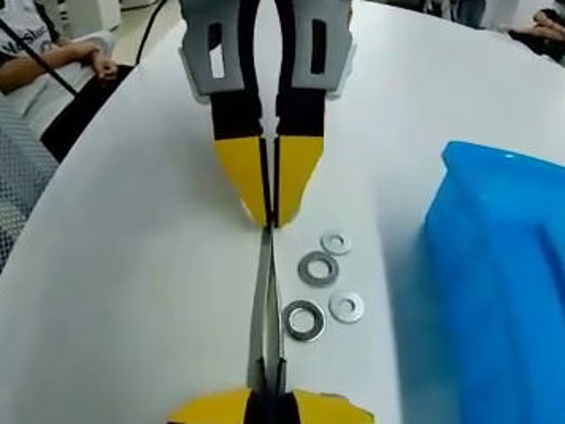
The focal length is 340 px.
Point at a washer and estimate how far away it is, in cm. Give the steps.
Position in the image: (310, 258)
Edge pixels: (299, 269), (338, 269)
Size in pixels = 338 - 299 = 39 px
Actual size ≈ 1.9 cm
Depth = focal length * actual size / size in pixels = 340 * 1.9 / 39 = 16.6 cm
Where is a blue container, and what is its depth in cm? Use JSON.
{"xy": [556, 351], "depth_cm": 12.9}
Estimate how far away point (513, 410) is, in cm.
8.1
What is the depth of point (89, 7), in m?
2.254
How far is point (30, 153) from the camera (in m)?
0.185
